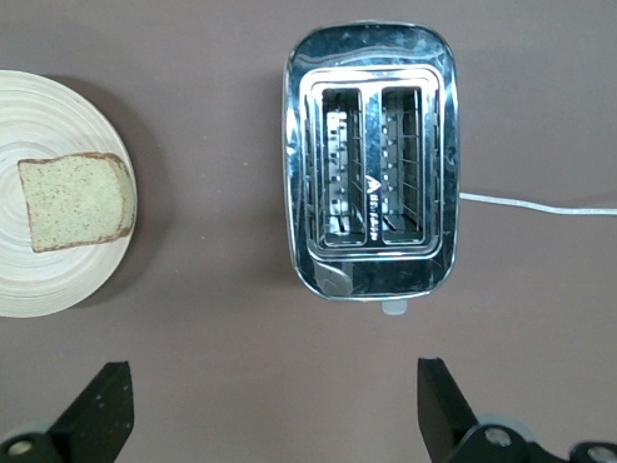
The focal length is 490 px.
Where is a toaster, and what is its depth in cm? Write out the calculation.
Position in the image: (369, 109)
Edge pixels: (371, 21), (371, 299)
Span in the image = 299 - 21 = 278 px
Physical span ≈ 24.7 cm
Depth = focal length * physical span / span in the image = 490 * 24.7 / 278 = 43.5 cm
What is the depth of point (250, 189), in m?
0.617
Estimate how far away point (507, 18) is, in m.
0.586
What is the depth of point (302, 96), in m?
0.424
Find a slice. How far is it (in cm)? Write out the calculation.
Position in the image: (80, 195)
Edge pixels: (26, 206), (134, 190)
Span in the image = sqrt((134 - 26)^2 + (206 - 190)^2) = 109 px
Physical span ≈ 13.9 cm
Depth = focal length * physical span / span in the image = 490 * 13.9 / 109 = 62.5 cm
